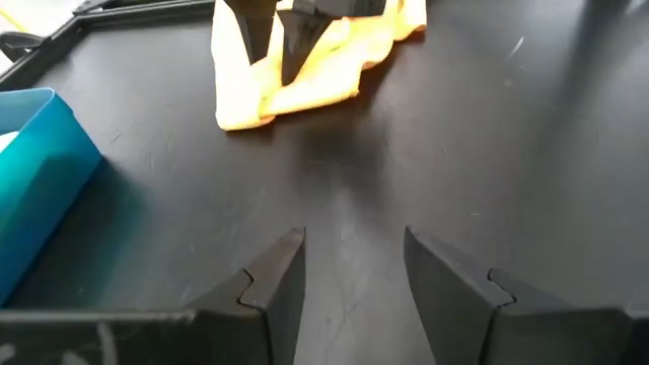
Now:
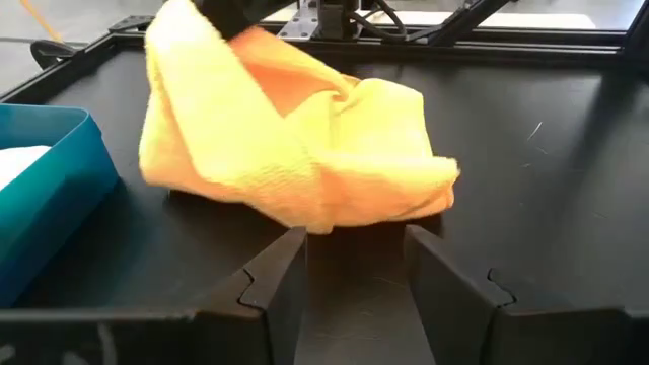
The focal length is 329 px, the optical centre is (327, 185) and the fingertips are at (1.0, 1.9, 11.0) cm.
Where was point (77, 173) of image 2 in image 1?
[56, 154]
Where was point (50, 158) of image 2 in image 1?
[21, 141]
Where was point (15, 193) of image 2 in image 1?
out of view
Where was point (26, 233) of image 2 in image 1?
[15, 216]
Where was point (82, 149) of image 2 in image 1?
[55, 129]
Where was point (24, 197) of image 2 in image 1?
[4, 181]
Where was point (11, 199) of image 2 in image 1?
out of view
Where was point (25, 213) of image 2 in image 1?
[8, 197]
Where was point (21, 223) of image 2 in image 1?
[7, 207]
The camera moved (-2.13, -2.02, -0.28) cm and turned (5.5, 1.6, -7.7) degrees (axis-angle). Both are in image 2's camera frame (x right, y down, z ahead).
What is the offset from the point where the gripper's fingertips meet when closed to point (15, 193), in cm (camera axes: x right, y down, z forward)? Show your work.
Same point in image 1: out of view, so can't triangulate
Estimated depth ≈ 21.6 cm
Right of the camera ≈ -20.7 cm
Down from the camera ≈ 0.5 cm
Offset = (right, down, depth) - fingertips = (-20.7, 0.5, 21.6) - (1.0, 1.9, 11.0) = (-21.7, -1.4, 10.6) cm
Would the fingertips close on that exact spot? no
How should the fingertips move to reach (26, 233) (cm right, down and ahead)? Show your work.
Same point in image 1: (15, 216)
Lens distortion: small
Without the rotation = (15, 216) rotated by (-5.5, -1.6, 7.7) degrees = (-9, 205)
Shift in x = -9 - 26 = -35 px
Pixels from centre = -9 - 327 = -336 px
Depth = (focal length * move right - pixels from centre * move ahead) / shift = (329 * (-2.13) - (-336) * (-0.28)) / (-35) = (-700.77 - 94.08) / (-35) = -794.85 / (-35) = 22.7 cm
Right of the camera ≈ -21.0 cm
Down from the camera ≈ 3.4 cm
Offset = (right, down, depth) - fingertips = (-21.0, 3.4, 22.7) - (1.0, 1.9, 11.0) = (-22.0, 1.5, 11.7) cm
Would the fingertips close on that exact spot? no
